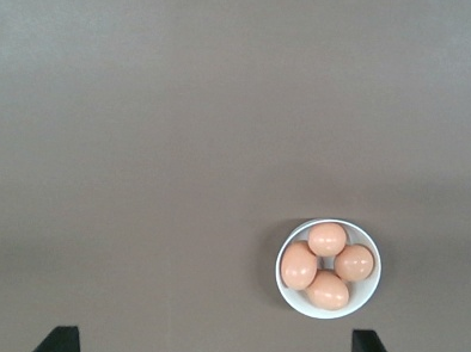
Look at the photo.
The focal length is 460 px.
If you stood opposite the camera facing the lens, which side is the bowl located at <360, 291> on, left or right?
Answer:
Left
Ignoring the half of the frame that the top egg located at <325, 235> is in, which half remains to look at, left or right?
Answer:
Left
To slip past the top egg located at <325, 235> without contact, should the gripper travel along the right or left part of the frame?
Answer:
Left
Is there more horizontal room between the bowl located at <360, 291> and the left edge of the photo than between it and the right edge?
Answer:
Yes
